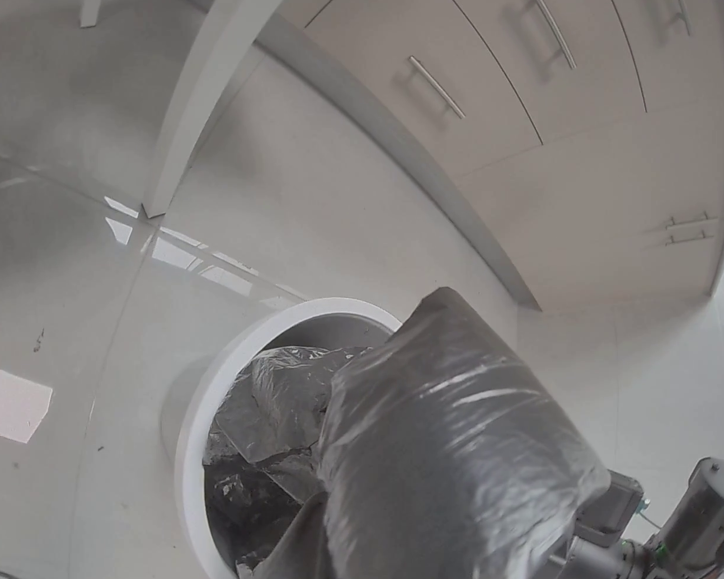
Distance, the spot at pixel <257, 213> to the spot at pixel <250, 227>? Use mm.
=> 29
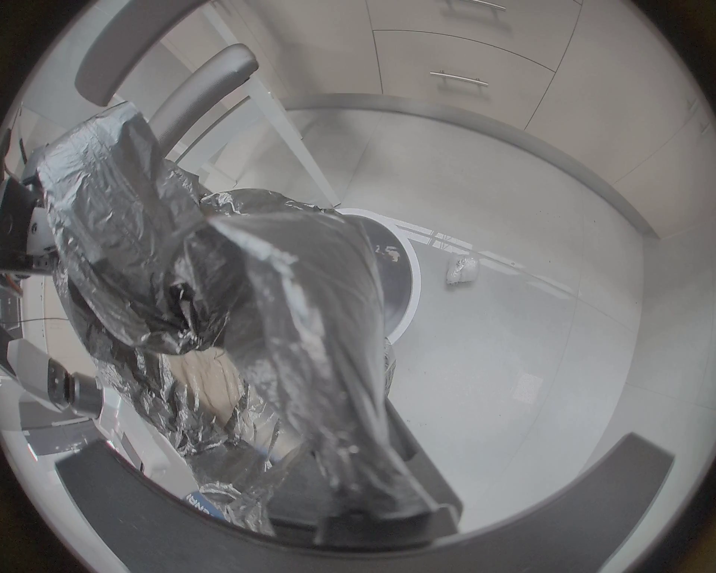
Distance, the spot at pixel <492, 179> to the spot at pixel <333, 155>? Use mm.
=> 526
